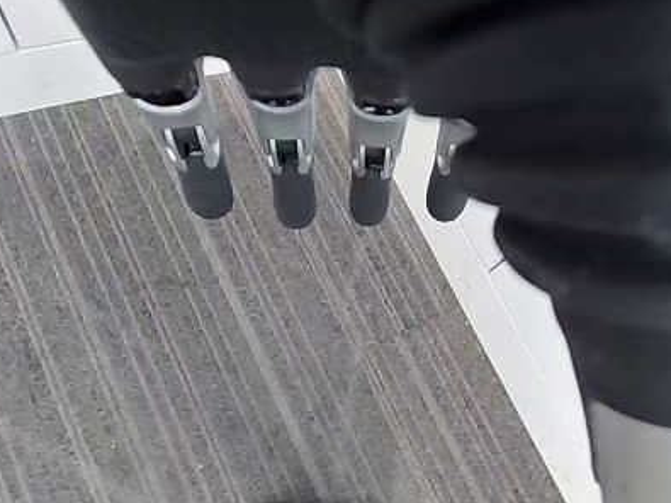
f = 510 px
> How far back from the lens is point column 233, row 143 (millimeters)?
It's 739 millimeters away.
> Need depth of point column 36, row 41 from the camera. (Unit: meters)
Roughly 0.623 meters.
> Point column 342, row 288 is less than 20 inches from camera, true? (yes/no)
no
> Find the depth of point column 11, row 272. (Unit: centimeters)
About 64.3 centimeters.
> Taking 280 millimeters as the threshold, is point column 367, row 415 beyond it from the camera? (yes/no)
yes
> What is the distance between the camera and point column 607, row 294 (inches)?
Its depth is about 2.3 inches.
